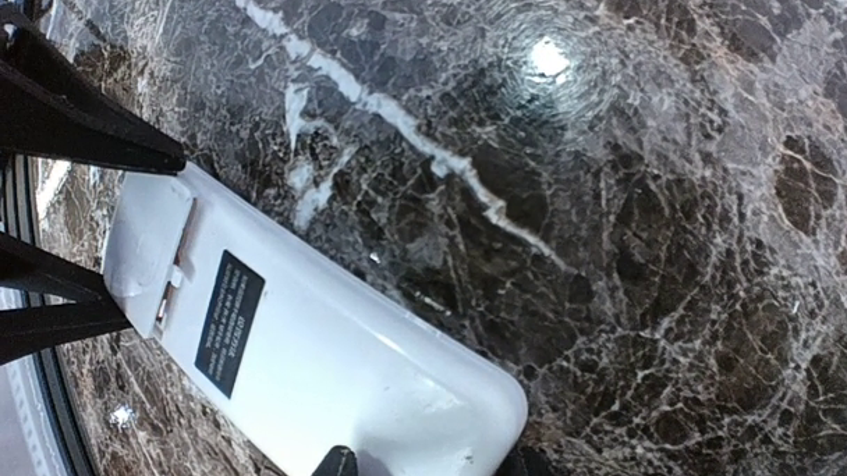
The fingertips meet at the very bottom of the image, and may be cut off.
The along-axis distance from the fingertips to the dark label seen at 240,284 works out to 32 mm.
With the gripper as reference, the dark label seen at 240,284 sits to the left.
